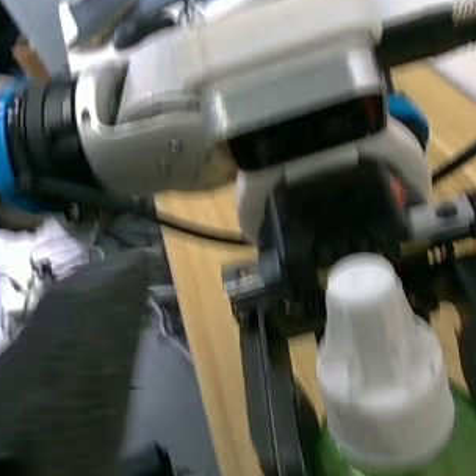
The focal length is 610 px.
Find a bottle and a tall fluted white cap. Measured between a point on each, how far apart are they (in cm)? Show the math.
Bottle: at (407, 467), depth ≈ 11.7 cm
Tall fluted white cap: at (381, 365), depth ≈ 10.9 cm
Gap in the image plane ≈ 2.3 cm
Depth gap = 11.7 − 10.9 = 0.8 cm
Straight-line distance = √(gap in the image plane² + depth gap²) = √(2.3² + 0.8²) = 2.4 cm
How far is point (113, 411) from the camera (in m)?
0.079
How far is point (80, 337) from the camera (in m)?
0.074
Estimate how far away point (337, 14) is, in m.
0.143
